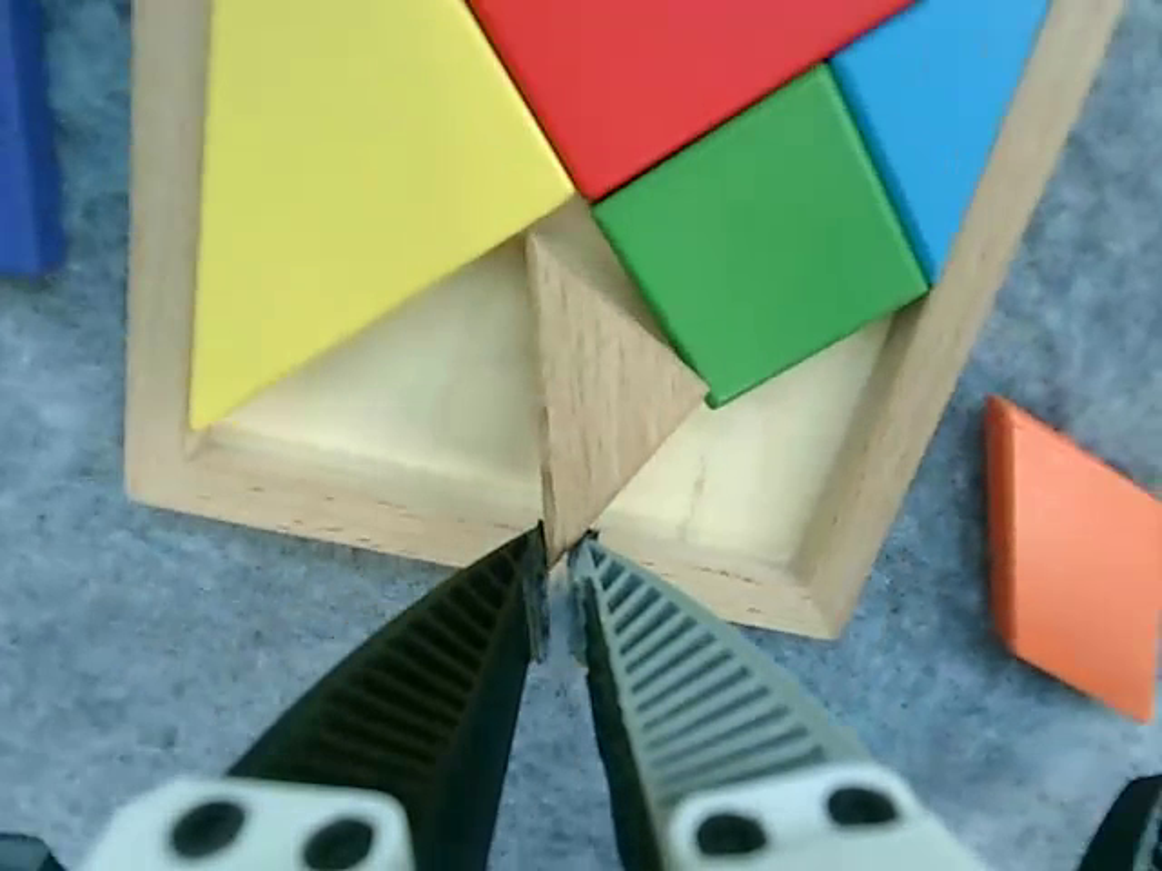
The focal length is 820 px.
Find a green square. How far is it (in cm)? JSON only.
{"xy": [763, 234], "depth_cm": 11.4}
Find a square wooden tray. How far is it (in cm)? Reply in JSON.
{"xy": [153, 363], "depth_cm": 12.2}
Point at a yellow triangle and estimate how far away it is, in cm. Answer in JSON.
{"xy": [344, 166], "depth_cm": 11.0}
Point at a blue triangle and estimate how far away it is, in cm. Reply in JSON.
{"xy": [954, 91], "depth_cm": 10.8}
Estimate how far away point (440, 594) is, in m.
0.11
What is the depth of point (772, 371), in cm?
12.2
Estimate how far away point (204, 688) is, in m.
0.15
